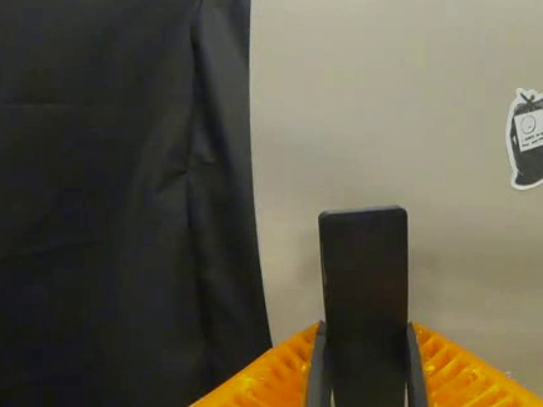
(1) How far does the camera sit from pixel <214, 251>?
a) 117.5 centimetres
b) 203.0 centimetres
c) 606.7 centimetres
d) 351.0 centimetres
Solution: a
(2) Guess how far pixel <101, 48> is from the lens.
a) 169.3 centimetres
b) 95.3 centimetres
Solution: b
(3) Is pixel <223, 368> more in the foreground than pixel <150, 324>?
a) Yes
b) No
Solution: b
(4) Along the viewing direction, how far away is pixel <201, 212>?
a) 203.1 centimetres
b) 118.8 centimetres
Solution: b
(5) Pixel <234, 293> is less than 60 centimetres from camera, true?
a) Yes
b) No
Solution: b
